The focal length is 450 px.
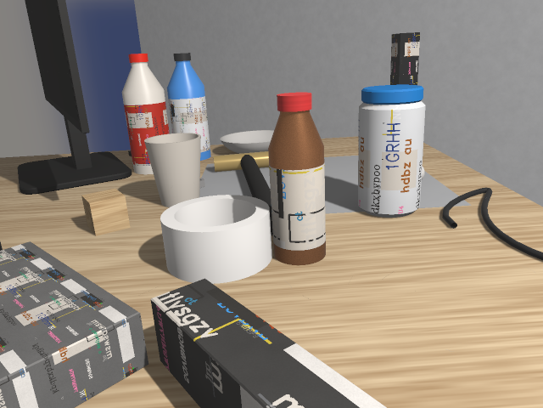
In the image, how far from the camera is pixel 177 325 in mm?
250

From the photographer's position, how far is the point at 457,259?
40.7 centimetres

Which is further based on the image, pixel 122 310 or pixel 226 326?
pixel 122 310

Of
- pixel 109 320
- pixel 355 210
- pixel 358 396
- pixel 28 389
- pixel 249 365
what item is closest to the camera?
pixel 358 396

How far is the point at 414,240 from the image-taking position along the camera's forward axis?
453 mm

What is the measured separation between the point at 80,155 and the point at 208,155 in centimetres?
22.4

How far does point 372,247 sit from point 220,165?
1.200ft

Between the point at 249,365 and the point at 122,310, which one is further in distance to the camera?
the point at 122,310

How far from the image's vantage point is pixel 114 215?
0.515 metres

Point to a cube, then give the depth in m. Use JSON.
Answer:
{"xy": [106, 212], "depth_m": 0.509}

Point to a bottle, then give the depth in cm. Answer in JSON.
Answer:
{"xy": [143, 110], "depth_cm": 73.0}

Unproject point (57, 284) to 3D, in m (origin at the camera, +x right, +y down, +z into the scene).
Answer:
(-0.151, 0.057, 0.319)

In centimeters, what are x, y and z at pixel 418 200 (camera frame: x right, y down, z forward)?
(16.8, -0.4, 51.6)

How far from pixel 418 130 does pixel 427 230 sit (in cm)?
10.7

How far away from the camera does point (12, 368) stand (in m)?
0.233

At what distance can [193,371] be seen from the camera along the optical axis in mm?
247

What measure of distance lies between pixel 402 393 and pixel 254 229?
18.2 cm

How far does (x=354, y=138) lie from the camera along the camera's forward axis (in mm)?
959

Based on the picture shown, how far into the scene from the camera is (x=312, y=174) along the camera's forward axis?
1.277 feet
